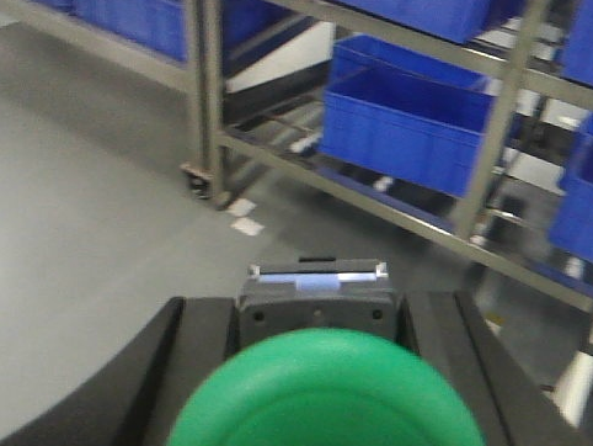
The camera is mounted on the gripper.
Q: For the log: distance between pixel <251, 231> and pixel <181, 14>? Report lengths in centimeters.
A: Around 57.8 cm.
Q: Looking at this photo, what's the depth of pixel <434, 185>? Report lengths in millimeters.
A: Around 1374 mm.
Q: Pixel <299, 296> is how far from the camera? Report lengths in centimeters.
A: Around 14.8 cm.
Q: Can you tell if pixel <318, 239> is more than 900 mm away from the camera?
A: Yes.
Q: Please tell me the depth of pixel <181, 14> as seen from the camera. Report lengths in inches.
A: Around 55.5 in.
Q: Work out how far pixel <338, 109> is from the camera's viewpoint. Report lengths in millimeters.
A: Around 1404 mm.
